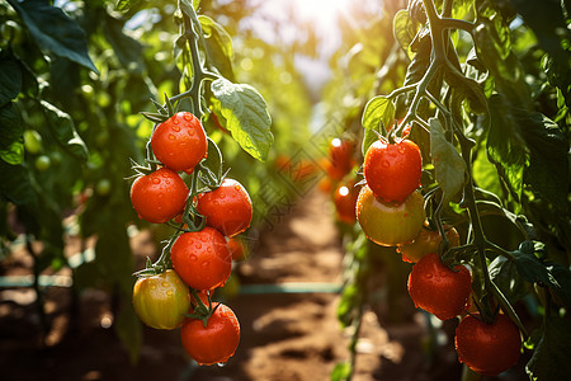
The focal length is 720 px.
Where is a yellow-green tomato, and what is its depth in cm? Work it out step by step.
Position in the image: (390, 217)
Opposite edges: (357, 212), (423, 222)
Apparent size = √((423 - 357)² + (222 - 212)²) = 67 px
Physical size ≈ 5.0 cm
Distance from the camera = focal length × physical size / apparent size = 720 × 5.0 / 67 = 53.7 cm
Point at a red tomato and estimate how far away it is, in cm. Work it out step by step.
Position in the image: (487, 344)
Opposite edges: (454, 338), (520, 351)
Apparent size = √((520 - 454)² + (351 - 338)²) = 67 px
Physical size ≈ 5.1 cm
Distance from the camera = focal length × physical size / apparent size = 720 × 5.1 / 67 = 54.8 cm
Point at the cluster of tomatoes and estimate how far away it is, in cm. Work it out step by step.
Position in the image: (189, 244)
Opposite edges: (179, 112), (199, 363)
Apparent size = √((199 - 179)² + (363 - 112)²) = 252 px
Physical size ≈ 18.8 cm
Distance from the camera = focal length × physical size / apparent size = 720 × 18.8 / 252 = 53.7 cm
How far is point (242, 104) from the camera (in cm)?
53.4
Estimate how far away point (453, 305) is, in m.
0.54
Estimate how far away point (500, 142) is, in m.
0.57
